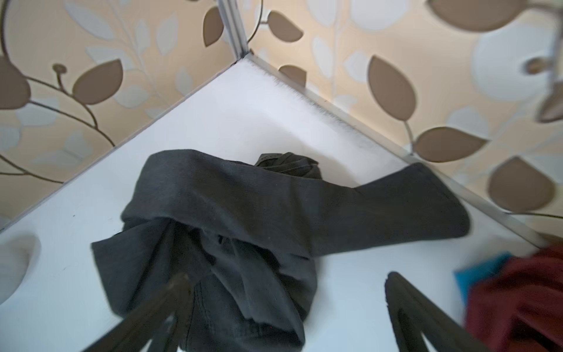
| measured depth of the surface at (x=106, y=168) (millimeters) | 398 |
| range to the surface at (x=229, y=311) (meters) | 0.25 |
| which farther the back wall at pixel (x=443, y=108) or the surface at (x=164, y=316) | back wall at pixel (x=443, y=108) |
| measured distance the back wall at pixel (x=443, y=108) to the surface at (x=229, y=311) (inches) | 15 |
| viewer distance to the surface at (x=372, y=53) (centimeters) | 31 |
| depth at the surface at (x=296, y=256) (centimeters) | 24 |
